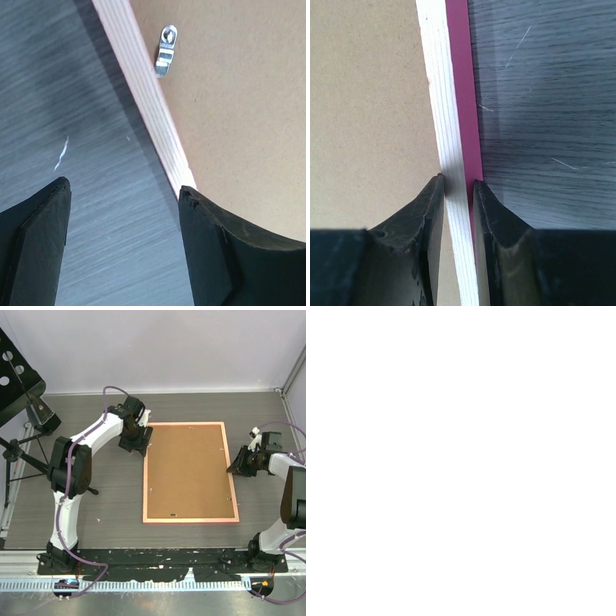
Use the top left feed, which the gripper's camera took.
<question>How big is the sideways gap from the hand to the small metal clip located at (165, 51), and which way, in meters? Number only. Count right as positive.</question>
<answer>0.021</answer>
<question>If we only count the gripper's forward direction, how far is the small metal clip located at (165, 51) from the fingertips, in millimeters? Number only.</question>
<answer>53</answer>
